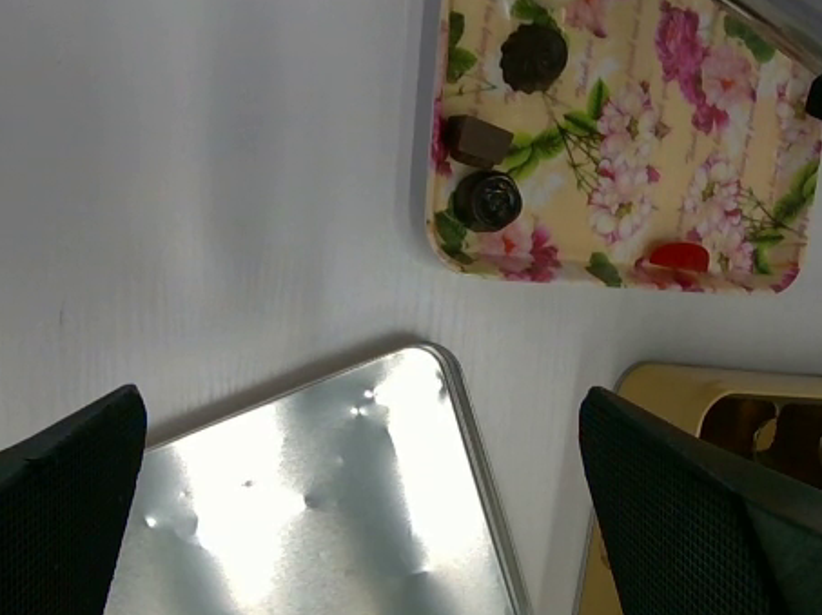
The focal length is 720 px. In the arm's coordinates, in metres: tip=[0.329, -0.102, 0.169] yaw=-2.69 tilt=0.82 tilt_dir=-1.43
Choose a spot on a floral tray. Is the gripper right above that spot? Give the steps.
Floral tray: pixel (672, 135)
Spot straight below the gripper: (249, 328)
Error right in the picture ~ 0.203 m
Error up in the picture ~ 0.087 m
Picture right, in the arm's axes = (cos(yaw), sin(yaw)) = (cos(-2.69), sin(-2.69)) = (-0.900, -0.436)
Picture up, in the arm's axes = (-sin(yaw), cos(yaw)) = (0.436, -0.900)
Move = error right * picture right + error up * picture up = 0.203 * (-0.900, -0.436) + 0.087 * (0.436, -0.900) = (-0.145, -0.167) m
New position = tip + move = (0.329, -0.102) + (-0.145, -0.167) = (0.184, -0.269) m
Length of the move = sqrt((-0.145)**2 + (-0.167)**2) = 0.221 m
Lined up (within 0.02 m)? 0.221 >= 0.02, so no
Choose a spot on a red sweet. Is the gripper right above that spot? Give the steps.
Red sweet: pixel (675, 254)
Spot straight below the gripper: (249, 328)
Error right in the picture ~ 0.205 m
Error up in the picture ~ 0.029 m
Picture right, in the arm's axes = (cos(yaw), sin(yaw)) = (cos(-2.69), sin(-2.69)) = (-0.900, -0.436)
Picture up, in the arm's axes = (-sin(yaw), cos(yaw)) = (0.436, -0.900)
Move = error right * picture right + error up * picture up = 0.205 * (-0.900, -0.436) + 0.029 * (0.436, -0.900) = (-0.172, -0.115) m
New position = tip + move = (0.329, -0.102) + (-0.172, -0.115) = (0.157, -0.217) m
Length of the move = sqrt((-0.172)**2 + (-0.115)**2) = 0.207 m
Lined up (within 0.02 m)? 0.207 >= 0.02, so no
